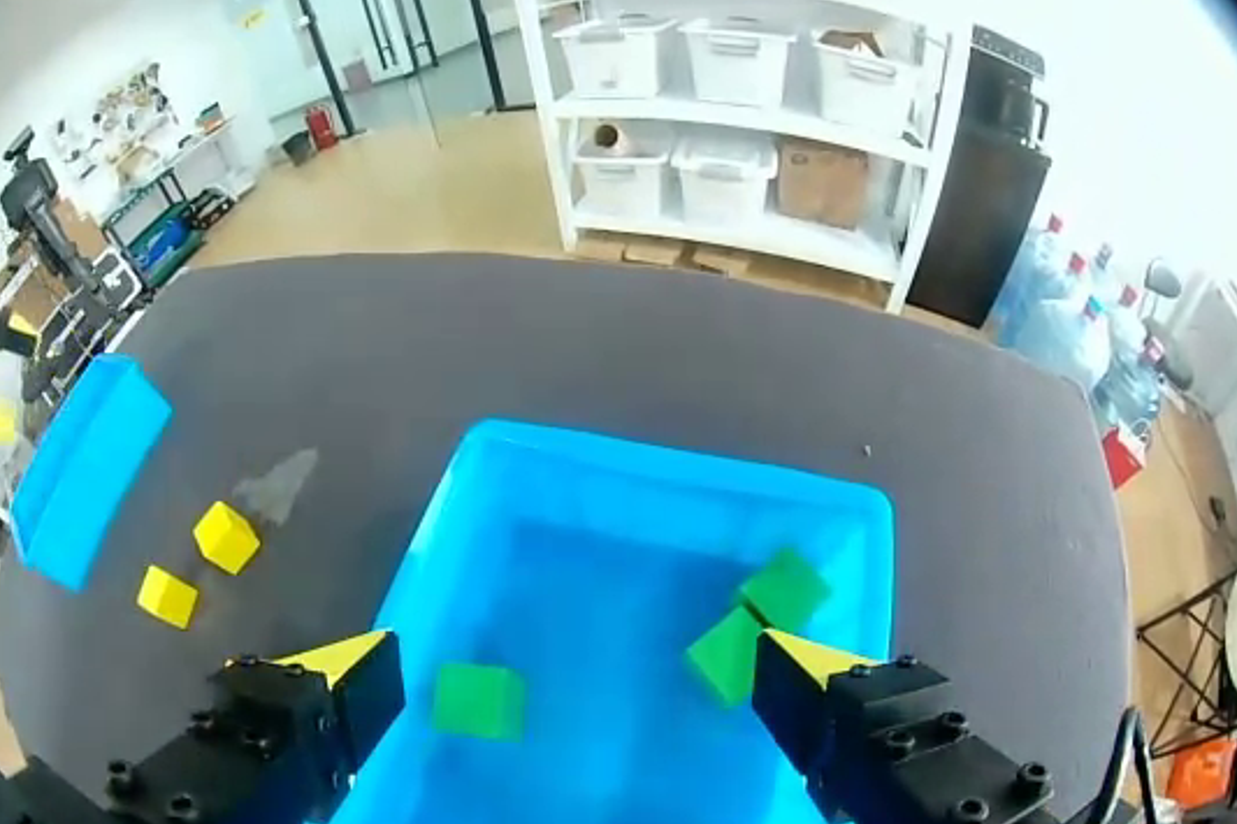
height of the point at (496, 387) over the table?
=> Relative to the table, the height of the point at (496, 387) is 0.0 centimeters.
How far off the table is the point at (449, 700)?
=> The point at (449, 700) is 3.6 centimeters above the table.
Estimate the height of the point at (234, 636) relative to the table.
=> The point at (234, 636) is 0.0 centimeters above the table.
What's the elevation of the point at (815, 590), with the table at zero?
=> Measured up from the table, the point at (815, 590) is at 3.9 centimeters.
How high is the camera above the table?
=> The lens's height over the table is 22.4 centimeters.
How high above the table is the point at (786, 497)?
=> Measured up from the table, the point at (786, 497) is at 6.9 centimeters.
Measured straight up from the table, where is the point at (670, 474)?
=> Measured up from the table, the point at (670, 474) is at 6.9 centimeters.
